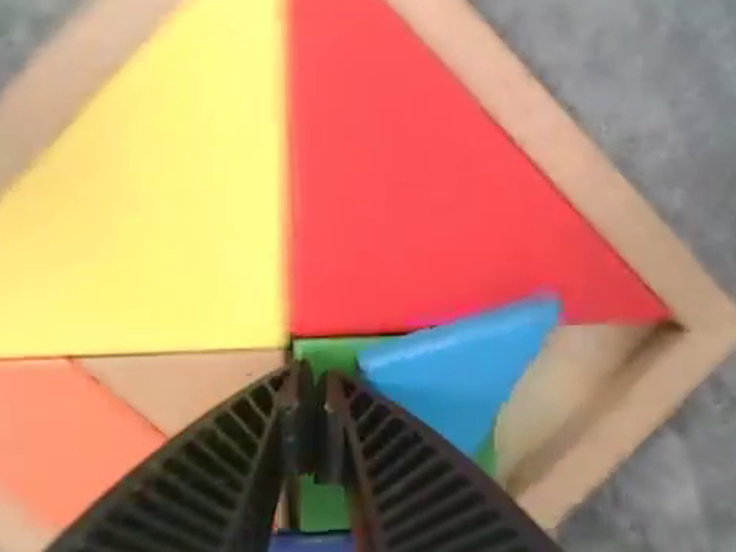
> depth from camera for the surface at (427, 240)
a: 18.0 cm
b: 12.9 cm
b
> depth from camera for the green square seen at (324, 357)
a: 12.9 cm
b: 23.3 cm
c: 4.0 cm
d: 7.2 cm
a
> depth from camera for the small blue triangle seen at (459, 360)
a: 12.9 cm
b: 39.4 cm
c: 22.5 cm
a
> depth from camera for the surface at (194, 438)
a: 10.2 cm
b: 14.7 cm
a
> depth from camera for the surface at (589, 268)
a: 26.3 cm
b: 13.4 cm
b
